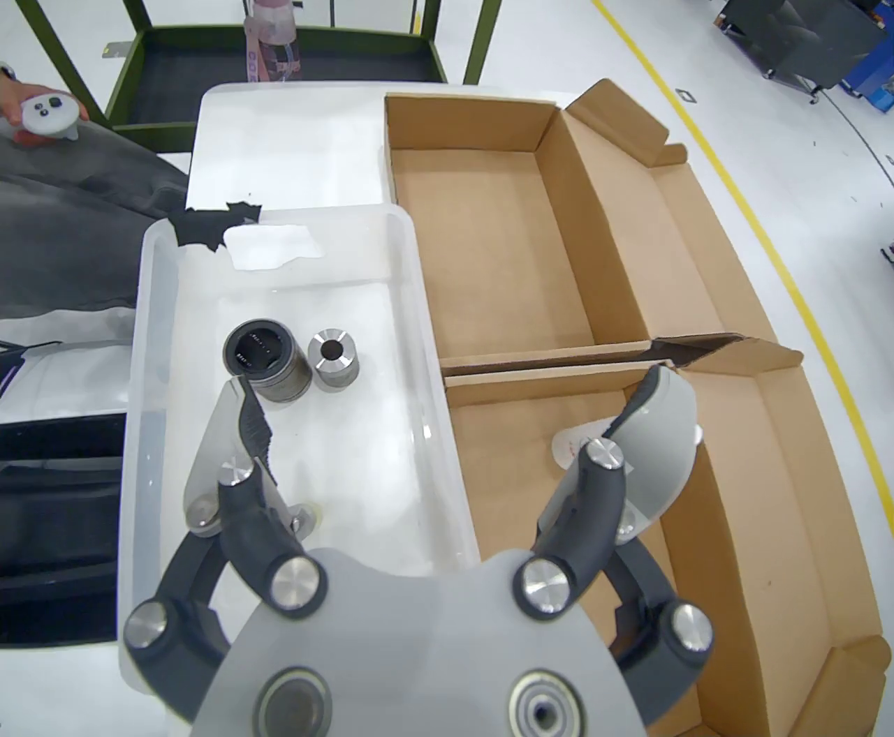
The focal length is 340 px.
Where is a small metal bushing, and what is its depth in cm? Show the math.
Pixel: (330, 352)
Edge pixels: (310, 364), (356, 352)
Size in pixels = √((356 - 310)² + (364 - 352)²) = 48 px
True size ≈ 3.7 cm
Distance = focal length × true size / size in pixels = 340 × 3.7 / 48 = 26.2 cm
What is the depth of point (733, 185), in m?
1.505
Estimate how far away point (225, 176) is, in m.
0.380
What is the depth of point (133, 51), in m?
0.608
